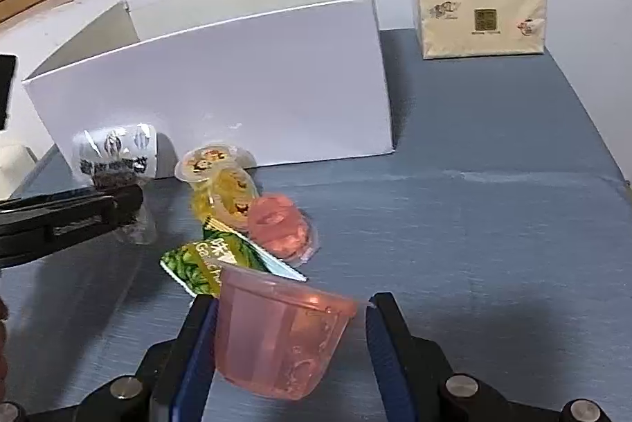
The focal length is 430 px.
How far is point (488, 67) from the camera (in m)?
0.370
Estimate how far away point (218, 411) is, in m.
0.191
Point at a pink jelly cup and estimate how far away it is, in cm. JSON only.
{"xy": [280, 331], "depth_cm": 9.6}
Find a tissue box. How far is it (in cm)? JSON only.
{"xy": [457, 22], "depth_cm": 36.6}
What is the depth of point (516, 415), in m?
0.066
